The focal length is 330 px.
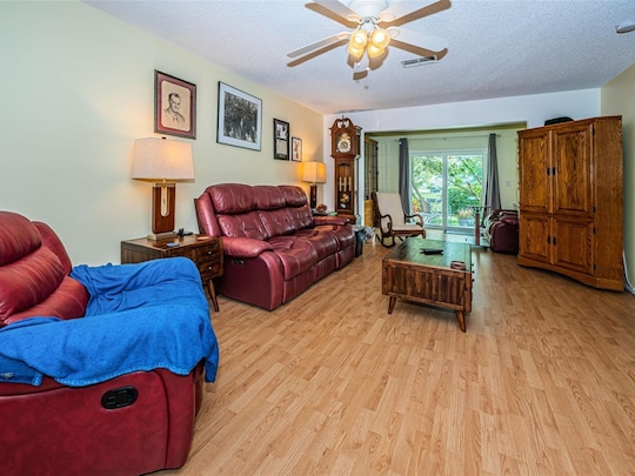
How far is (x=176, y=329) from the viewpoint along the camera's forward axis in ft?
3.51

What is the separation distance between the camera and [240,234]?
10.7ft

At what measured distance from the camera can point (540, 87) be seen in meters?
4.34

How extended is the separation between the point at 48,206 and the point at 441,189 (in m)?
7.76

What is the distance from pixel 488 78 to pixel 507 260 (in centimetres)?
255

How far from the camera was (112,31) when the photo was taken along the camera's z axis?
2409 mm

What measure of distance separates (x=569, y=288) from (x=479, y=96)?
2.82 metres

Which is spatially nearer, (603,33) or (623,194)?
(603,33)

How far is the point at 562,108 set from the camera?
15.0ft

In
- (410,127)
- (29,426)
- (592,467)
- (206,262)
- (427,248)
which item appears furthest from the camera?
(410,127)

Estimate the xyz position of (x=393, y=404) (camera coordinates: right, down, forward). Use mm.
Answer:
(373, 833, 1646)

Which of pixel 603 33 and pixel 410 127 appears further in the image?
pixel 410 127

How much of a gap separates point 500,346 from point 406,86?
3258 millimetres

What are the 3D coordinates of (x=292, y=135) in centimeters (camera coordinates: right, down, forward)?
(-40, -154, 490)

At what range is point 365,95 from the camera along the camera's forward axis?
15.1 feet

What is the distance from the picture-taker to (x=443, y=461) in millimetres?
1317

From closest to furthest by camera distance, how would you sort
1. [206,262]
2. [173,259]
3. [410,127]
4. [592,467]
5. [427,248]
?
1. [592,467]
2. [173,259]
3. [206,262]
4. [427,248]
5. [410,127]

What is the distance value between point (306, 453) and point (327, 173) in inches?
198

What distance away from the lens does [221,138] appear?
3507mm

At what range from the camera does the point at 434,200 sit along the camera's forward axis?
8.21 m

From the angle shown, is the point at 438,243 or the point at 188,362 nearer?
the point at 188,362

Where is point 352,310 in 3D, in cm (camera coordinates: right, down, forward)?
(30, 64, 289)

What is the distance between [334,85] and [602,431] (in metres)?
3.96
